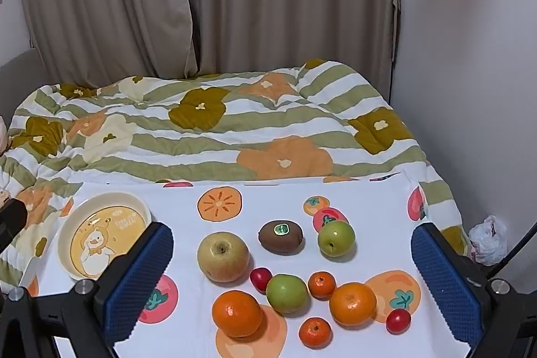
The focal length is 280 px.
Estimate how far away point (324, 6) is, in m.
1.278
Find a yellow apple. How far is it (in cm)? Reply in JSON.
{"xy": [223, 256], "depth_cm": 34.0}
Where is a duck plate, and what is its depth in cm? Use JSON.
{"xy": [103, 238], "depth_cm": 39.8}
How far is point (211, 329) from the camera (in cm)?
29.9
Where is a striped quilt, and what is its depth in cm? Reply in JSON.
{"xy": [207, 134], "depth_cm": 97.7}
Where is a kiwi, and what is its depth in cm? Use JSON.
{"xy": [281, 237], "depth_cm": 38.9}
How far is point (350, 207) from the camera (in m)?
0.475
